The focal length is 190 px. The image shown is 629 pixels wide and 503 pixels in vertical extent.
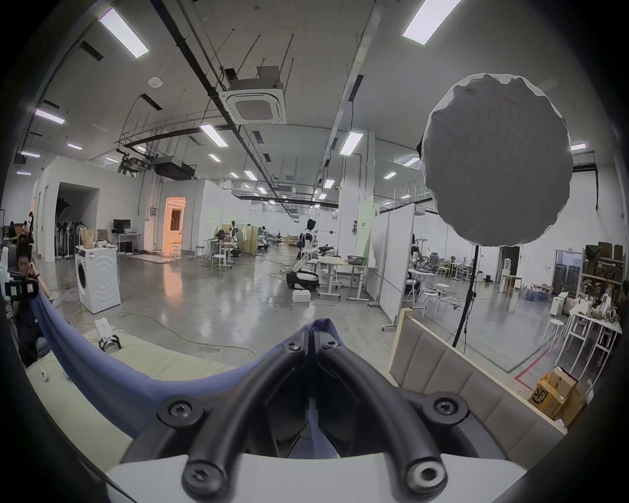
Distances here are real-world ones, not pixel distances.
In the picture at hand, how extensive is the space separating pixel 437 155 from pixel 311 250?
3374 mm

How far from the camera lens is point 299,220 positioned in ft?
23.296

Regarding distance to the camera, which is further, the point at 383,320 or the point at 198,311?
the point at 383,320

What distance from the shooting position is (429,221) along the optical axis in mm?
7698

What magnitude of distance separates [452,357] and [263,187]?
790.8 centimetres

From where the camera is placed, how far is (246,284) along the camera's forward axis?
392.8cm

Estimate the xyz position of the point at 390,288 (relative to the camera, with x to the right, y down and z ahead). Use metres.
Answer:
(1.203, 0.579, 2.783)

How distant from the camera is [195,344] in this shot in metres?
1.532

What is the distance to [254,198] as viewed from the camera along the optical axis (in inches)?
269.72

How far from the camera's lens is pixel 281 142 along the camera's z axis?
20.286ft

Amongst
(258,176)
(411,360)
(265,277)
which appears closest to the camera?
(411,360)

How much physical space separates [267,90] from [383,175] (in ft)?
19.208

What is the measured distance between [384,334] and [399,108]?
17.029 ft

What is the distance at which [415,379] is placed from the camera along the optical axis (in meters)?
0.625

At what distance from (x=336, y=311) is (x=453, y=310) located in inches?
102.66

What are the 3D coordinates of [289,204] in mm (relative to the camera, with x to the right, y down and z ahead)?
(-991, -1849, 7048)

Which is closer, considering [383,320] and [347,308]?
[383,320]

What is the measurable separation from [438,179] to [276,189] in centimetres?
734.9

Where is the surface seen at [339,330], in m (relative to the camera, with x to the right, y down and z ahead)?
(0.329, 1.048, 2.333)

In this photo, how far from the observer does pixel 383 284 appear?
10.207 ft

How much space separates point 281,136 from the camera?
5809 mm

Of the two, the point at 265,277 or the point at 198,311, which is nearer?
the point at 198,311

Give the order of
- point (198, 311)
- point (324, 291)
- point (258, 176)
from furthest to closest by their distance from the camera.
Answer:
point (258, 176) → point (324, 291) → point (198, 311)
